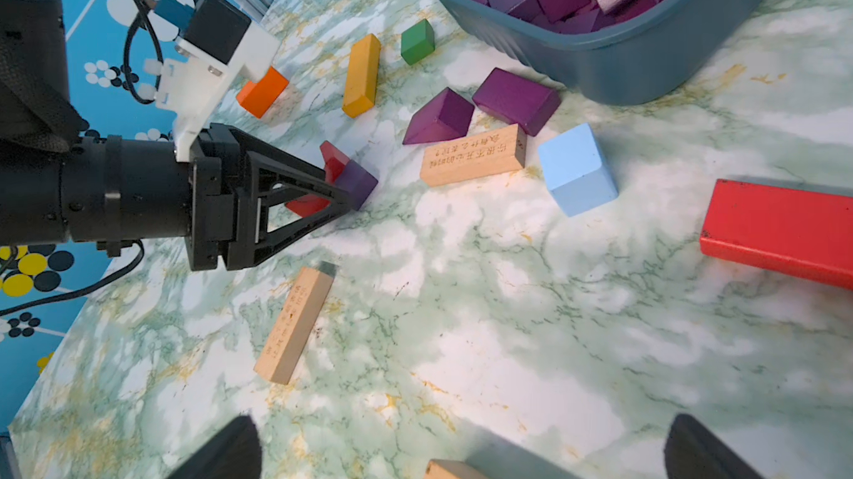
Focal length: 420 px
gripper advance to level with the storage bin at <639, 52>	14.4cm.
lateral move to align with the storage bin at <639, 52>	8.7cm right.
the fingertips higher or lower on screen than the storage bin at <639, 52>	Lower.
